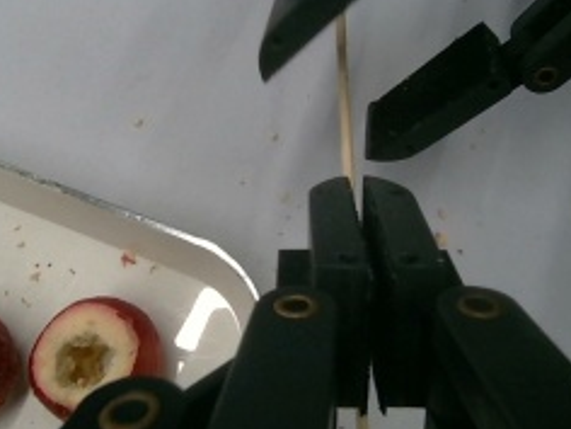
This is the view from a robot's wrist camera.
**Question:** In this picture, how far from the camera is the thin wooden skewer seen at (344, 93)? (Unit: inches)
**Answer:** The thin wooden skewer seen at (344, 93) sits about 7 in away.

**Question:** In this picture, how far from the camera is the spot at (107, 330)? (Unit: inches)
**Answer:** The spot at (107, 330) sits about 5 in away.

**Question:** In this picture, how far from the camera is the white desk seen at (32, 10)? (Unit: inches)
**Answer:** The white desk seen at (32, 10) sits about 7 in away.

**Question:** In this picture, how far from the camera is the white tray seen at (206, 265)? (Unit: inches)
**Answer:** The white tray seen at (206, 265) sits about 6 in away.

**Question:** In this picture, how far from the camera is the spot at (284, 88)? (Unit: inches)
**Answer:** The spot at (284, 88) sits about 7 in away.

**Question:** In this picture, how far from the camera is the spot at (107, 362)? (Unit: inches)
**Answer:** The spot at (107, 362) sits about 5 in away.

